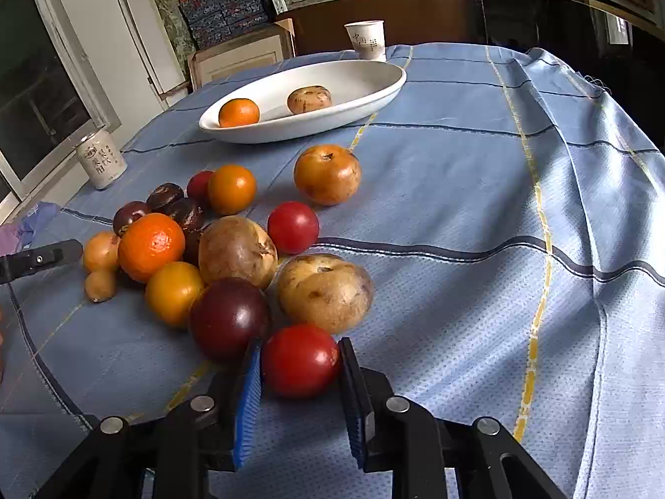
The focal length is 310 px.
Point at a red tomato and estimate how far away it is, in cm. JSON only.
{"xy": [300, 364], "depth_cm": 10.4}
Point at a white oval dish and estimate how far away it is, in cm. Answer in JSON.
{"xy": [361, 86], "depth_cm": 35.5}
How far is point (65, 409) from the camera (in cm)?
12.9
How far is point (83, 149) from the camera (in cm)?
35.2
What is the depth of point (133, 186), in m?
0.36
